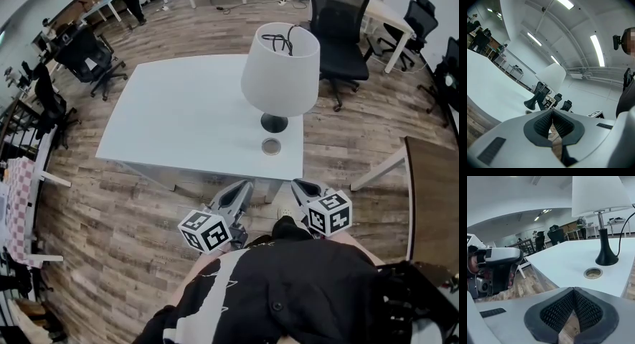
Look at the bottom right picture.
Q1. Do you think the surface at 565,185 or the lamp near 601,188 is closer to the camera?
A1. the lamp near 601,188

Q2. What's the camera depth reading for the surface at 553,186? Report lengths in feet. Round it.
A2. approx. 10 feet

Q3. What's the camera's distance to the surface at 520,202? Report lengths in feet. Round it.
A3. approx. 10 feet

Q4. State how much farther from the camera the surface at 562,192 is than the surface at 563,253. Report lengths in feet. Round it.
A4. approx. 9 feet

